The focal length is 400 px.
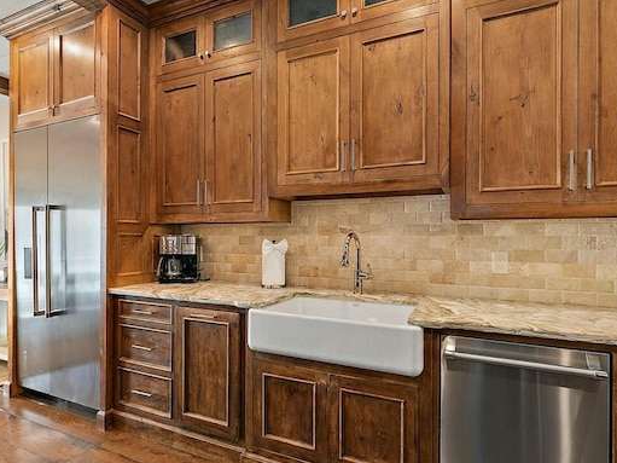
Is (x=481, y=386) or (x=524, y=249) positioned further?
(x=524, y=249)

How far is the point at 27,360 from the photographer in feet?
10.2

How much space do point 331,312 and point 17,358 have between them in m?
2.62

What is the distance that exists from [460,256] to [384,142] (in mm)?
801

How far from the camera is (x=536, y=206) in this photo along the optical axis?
1.85m

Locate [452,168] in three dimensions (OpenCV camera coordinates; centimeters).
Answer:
(74, -32, 201)

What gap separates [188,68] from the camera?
2.84m

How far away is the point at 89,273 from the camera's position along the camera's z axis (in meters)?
2.77

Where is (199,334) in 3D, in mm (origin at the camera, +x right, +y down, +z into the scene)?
(-641, 607, 2340)

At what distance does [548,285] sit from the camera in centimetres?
208

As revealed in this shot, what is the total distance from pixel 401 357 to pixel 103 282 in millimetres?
2057

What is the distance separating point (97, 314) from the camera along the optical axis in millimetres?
2725

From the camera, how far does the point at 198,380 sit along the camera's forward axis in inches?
92.4

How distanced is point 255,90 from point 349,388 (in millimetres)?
1887

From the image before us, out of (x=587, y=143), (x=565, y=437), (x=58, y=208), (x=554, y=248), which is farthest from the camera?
(x=58, y=208)

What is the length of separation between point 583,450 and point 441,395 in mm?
531

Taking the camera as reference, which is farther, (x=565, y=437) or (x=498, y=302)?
(x=498, y=302)

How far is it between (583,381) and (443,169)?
1.10 metres

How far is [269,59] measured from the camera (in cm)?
251

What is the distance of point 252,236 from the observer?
297 cm

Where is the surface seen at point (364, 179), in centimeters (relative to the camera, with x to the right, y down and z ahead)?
(31, -29, 222)

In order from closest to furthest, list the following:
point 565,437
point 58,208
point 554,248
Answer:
point 565,437, point 554,248, point 58,208

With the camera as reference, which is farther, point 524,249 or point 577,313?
point 524,249
